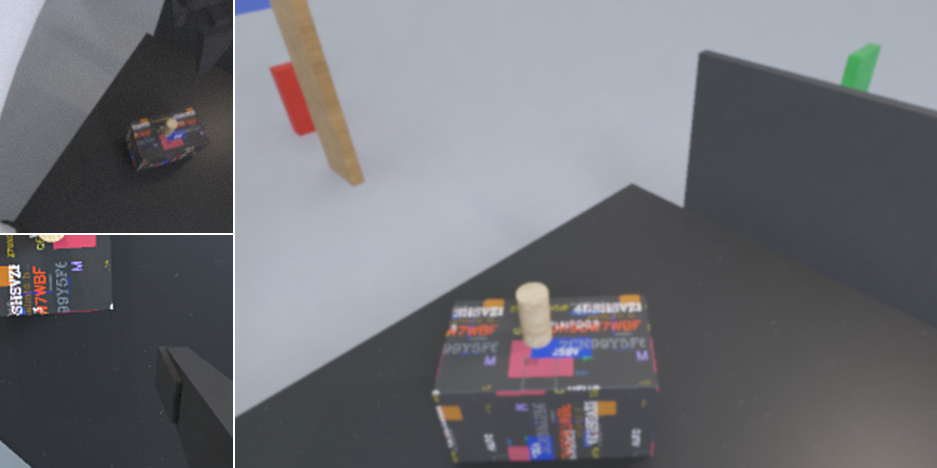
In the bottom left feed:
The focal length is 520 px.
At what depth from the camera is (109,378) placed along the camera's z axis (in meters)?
0.578

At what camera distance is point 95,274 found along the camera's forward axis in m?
0.449

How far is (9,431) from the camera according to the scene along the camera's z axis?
57.2 cm

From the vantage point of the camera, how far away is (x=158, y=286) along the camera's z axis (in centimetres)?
56.3

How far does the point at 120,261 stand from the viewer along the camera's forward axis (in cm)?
54.9

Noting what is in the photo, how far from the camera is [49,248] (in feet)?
1.431
